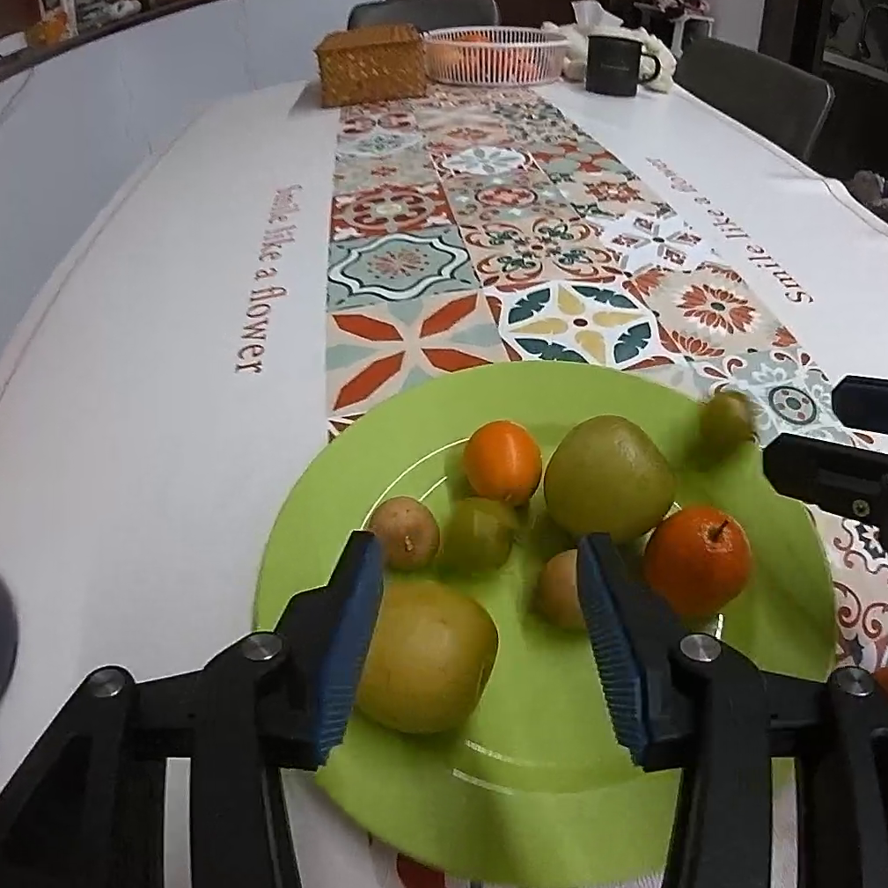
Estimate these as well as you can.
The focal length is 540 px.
Measuring distance in pixels from the image's bottom edge, which of the black mug or the small green fruit located at <729, 421> is closer? The small green fruit
Reading the photo row by row from the top, which of the black mug or the small green fruit located at <729, 421> would you reach first? The black mug
